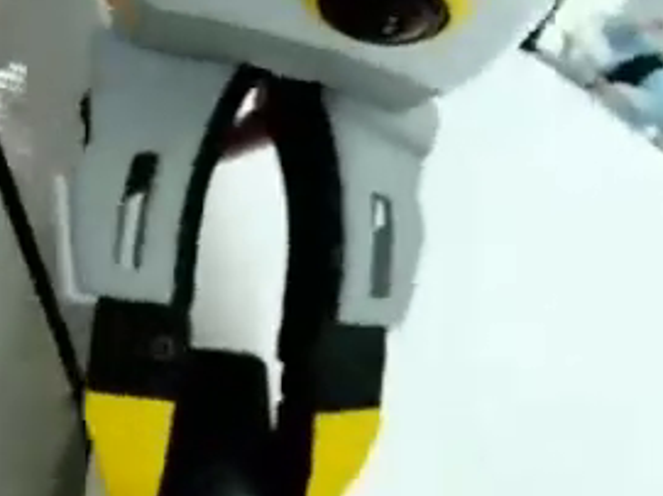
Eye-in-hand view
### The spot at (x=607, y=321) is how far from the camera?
about 32.6 centimetres

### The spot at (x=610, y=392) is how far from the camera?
about 27.7 centimetres

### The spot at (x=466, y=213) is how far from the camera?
about 31.0 centimetres

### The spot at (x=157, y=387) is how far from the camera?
about 10.6 centimetres

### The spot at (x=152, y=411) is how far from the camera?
about 10.5 centimetres

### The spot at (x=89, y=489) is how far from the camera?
about 11.9 centimetres

